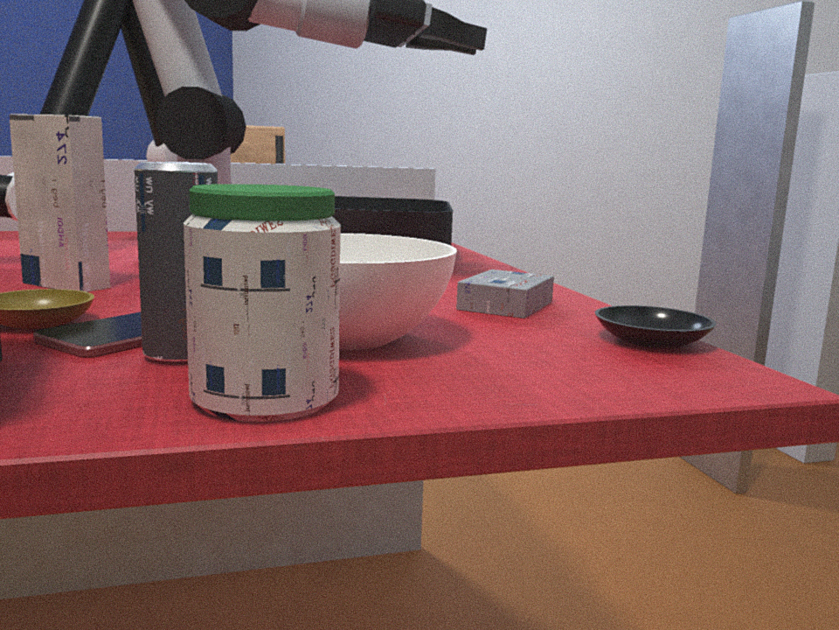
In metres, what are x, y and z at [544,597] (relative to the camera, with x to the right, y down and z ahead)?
(0.227, 0.515, 1.375)

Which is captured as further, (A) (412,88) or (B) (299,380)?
(A) (412,88)

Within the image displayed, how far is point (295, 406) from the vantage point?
0.412 m

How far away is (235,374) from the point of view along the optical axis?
0.401 meters

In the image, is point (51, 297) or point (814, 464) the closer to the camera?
point (51, 297)

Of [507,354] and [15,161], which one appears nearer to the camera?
[507,354]

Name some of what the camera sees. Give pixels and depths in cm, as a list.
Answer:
- bowl (655, 321): 65.7 cm
- box (60, 201): 72.3 cm

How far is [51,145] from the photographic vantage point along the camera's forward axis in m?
0.715

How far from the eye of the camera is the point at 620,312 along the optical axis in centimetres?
65.9

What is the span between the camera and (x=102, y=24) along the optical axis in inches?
35.70

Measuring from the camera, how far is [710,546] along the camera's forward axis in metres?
1.577

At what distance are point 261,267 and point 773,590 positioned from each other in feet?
4.563

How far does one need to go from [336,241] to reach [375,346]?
0.532 ft

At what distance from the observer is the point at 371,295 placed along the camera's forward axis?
1.687 feet

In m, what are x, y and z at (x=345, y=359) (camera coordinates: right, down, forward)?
(-0.053, 0.032, 0.540)

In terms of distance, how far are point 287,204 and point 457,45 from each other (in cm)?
47.8

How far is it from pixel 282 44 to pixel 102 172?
341.9 centimetres

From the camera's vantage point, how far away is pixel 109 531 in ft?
4.392
